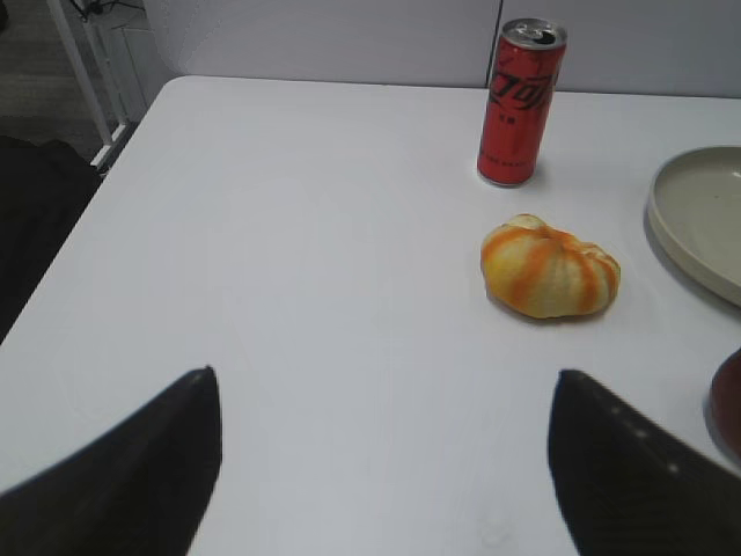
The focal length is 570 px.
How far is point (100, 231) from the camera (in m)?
0.47
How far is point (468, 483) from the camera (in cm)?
33.1
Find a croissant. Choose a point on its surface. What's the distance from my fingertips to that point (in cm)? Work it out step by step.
Where the fingertips would meet: at (384, 415), depth ≈ 12.0 cm
Croissant: at (549, 266), depth ≈ 39.8 cm
Forward = object depth − fingertip depth = 39.8 − 12.0 = 27.8 cm
Right of the fingertips ≈ 12.0 cm
Down from the fingertips ≈ -2.9 cm
Total distance = √(forward² + right² + down²) = √(27.8² + 12.0² + (-2.9)²) = 30.4 cm
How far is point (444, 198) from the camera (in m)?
0.52
